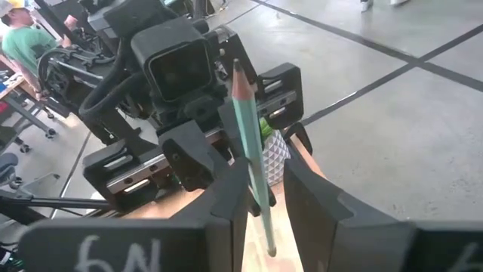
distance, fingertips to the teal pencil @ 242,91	1.6 in
